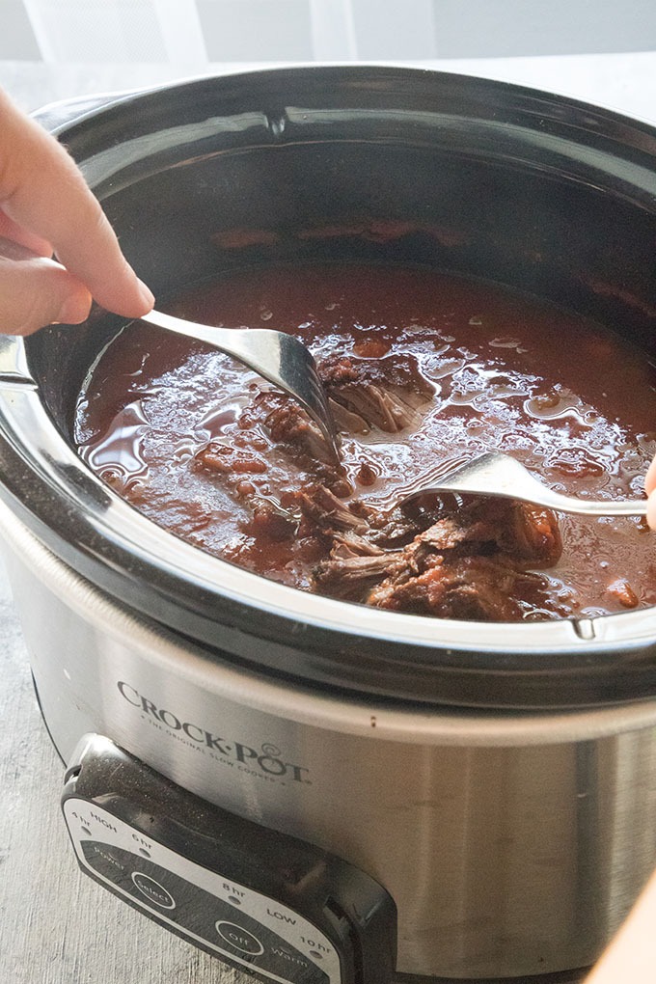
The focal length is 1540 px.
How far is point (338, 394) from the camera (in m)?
0.793
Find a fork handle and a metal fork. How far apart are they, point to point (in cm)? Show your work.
Fork handle: pixel (594, 505), depth ≈ 64.3 cm
Metal fork: pixel (518, 487), depth ≈ 68.7 cm
Offset in the image plane ≈ 2.7 cm
Depth offset = 68.7 − 64.3 = 4.4 cm
Distance = √(offset in the image plane² + depth offset²) = √(2.7² + 4.4²) = 5.2 cm
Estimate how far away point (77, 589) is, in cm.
59.8
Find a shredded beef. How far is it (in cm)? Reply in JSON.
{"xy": [451, 563], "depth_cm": 68.3}
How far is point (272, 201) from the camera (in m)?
0.900
